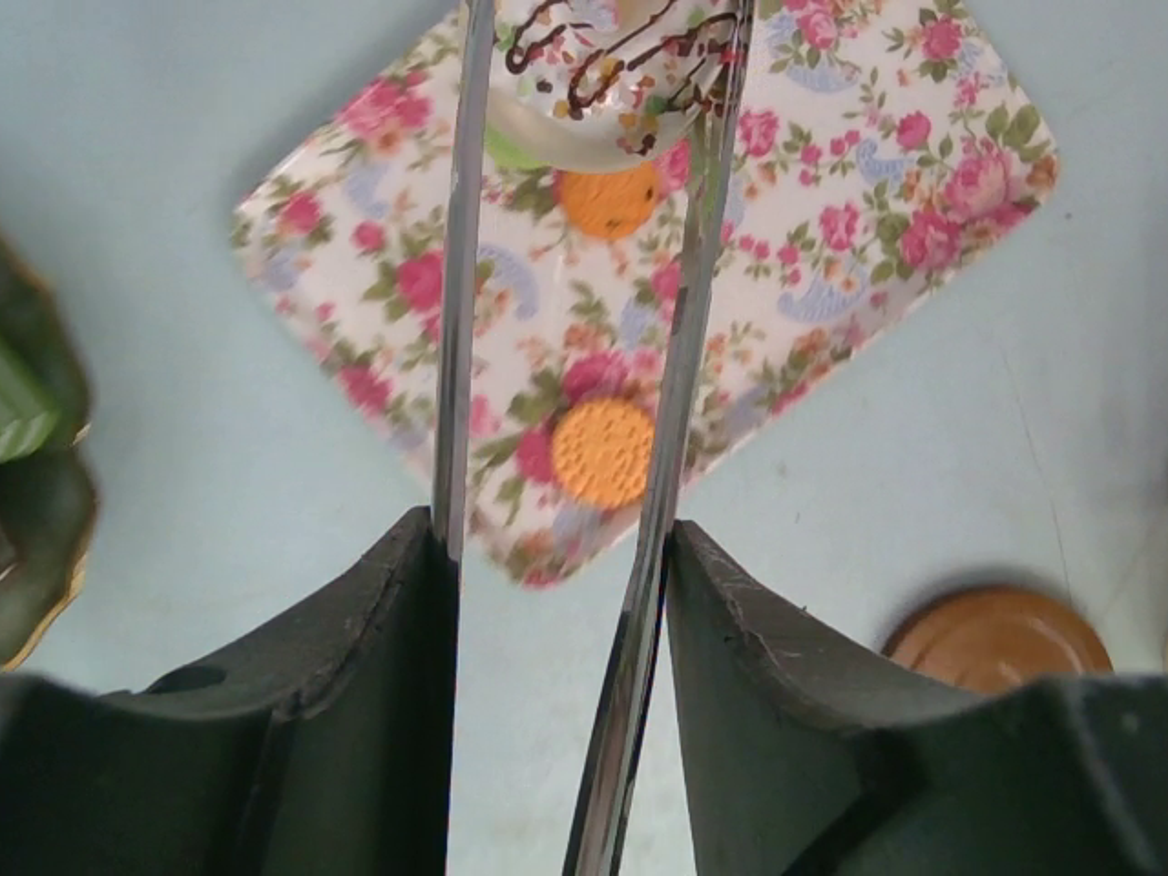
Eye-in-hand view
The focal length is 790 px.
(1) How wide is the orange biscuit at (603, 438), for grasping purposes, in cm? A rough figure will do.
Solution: 4 centimeters
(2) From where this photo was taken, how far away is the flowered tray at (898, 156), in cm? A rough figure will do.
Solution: 33 centimeters
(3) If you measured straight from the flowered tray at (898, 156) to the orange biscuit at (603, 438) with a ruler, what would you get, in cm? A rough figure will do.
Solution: 18 centimeters
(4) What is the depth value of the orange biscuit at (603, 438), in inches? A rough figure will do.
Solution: 13 inches
